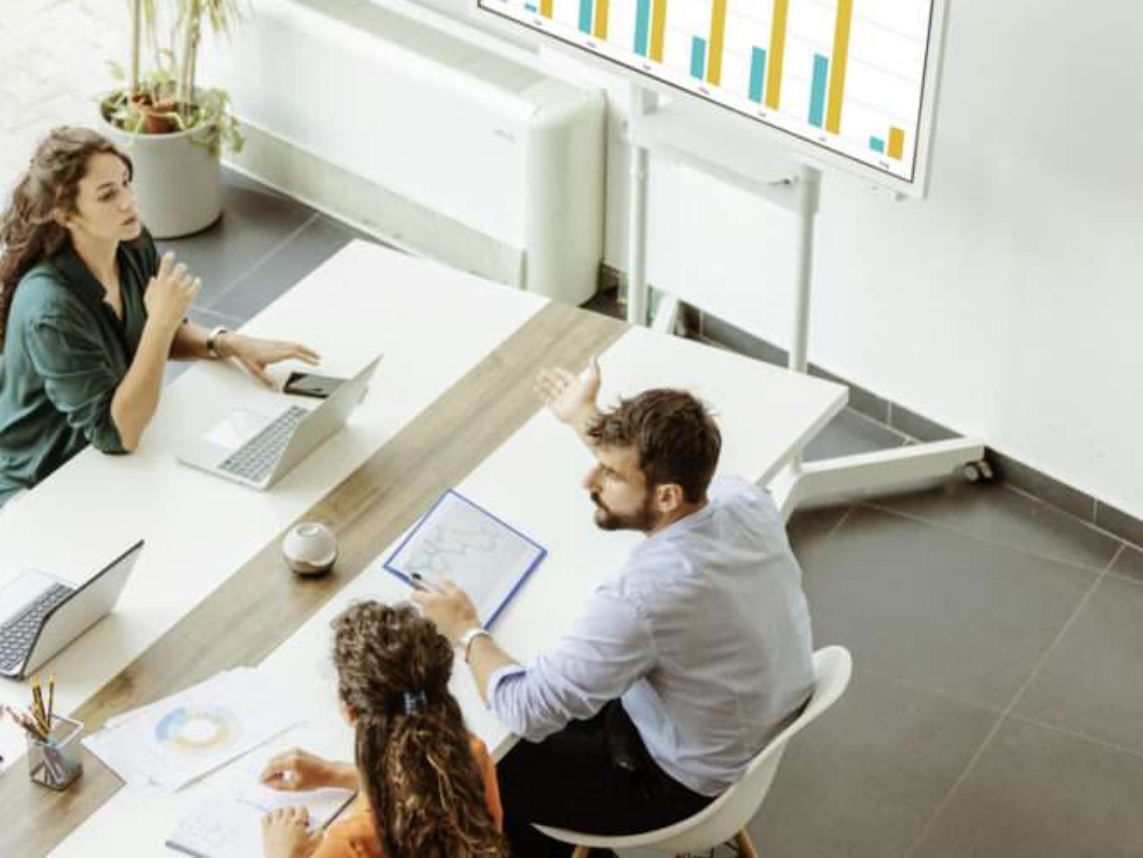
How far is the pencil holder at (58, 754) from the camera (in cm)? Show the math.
Edge pixels: (59, 716), (59, 791)
True span ≈ 11.8 cm
Span in the image = 791 - 716 = 75 px
Focal length ≈ 1920 px
Depth = focal length * true span / span in the image = 1920 * 11.8 / 75 = 302.1 cm
